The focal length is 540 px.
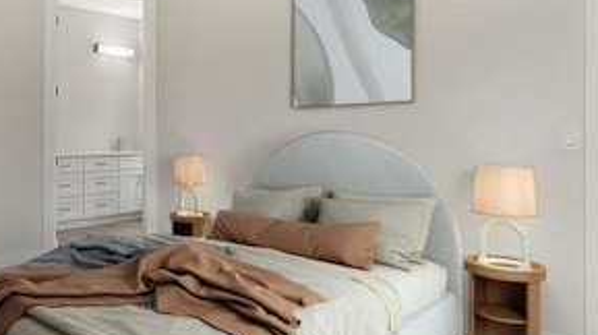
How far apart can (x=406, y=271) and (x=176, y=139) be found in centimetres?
246

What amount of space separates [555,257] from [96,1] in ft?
18.0

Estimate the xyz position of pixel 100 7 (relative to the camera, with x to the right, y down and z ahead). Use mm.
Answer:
(-2561, -2073, 6536)

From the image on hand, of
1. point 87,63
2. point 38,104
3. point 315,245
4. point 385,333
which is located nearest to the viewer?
point 385,333

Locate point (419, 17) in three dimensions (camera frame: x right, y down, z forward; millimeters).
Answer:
(667, -905, 3473)

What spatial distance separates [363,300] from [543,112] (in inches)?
59.0

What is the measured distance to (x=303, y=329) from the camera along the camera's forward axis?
196 centimetres

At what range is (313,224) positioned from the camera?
323cm

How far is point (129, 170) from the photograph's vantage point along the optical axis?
6605 millimetres

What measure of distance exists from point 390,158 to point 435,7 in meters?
0.92

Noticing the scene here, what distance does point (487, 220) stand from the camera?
3338 millimetres

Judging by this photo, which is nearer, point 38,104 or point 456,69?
point 456,69

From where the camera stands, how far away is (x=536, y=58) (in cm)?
316

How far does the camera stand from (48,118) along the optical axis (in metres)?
4.33

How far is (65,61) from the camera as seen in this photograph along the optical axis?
6.29 m

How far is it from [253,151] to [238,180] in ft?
0.89

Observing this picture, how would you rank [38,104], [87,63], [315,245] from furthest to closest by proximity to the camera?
[87,63] > [38,104] > [315,245]

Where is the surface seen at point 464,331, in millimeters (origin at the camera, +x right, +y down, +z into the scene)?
(849, 895, 3350)

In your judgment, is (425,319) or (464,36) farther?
(464,36)

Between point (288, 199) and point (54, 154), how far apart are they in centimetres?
226

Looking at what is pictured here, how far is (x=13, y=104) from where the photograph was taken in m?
4.10

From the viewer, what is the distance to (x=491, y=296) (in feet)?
10.8
